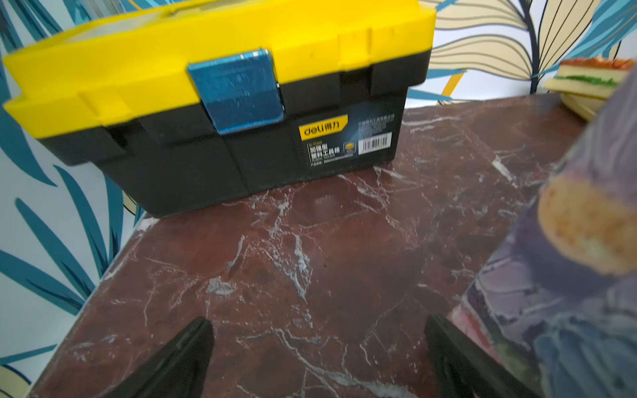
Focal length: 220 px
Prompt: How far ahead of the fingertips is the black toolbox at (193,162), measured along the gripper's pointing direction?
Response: approx. 16.3 centimetres

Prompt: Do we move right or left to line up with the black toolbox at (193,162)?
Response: left

